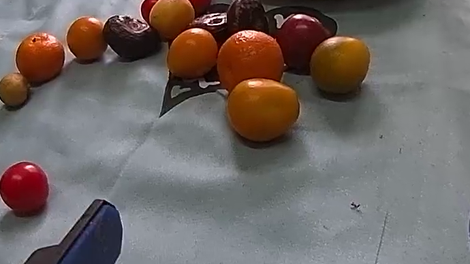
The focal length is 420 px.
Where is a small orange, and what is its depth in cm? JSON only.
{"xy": [191, 58], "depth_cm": 29.2}
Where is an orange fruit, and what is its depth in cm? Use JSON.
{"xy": [248, 54], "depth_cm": 26.4}
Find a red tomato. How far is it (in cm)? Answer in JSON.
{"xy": [24, 186], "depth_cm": 19.2}
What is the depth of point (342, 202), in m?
0.21
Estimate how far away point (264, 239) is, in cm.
19.2
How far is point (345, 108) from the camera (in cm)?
27.3
